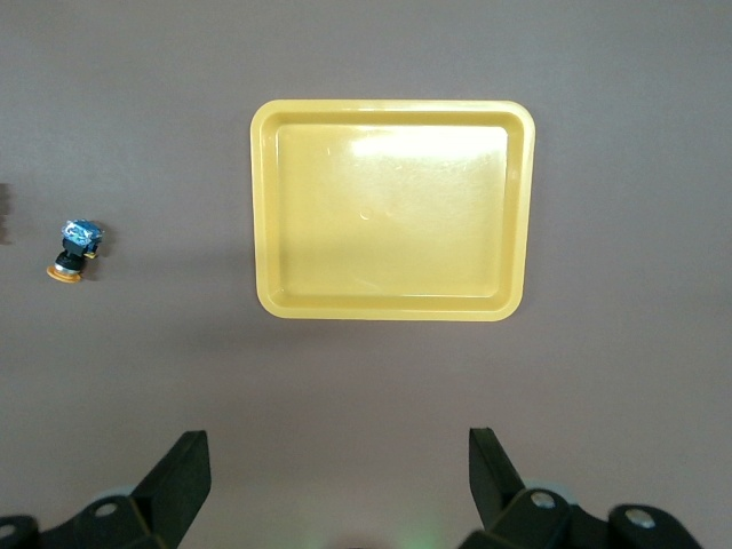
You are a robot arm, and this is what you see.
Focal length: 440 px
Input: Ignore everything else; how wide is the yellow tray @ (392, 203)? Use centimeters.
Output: 32.8 cm
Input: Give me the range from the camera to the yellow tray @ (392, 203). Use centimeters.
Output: 55.4 cm
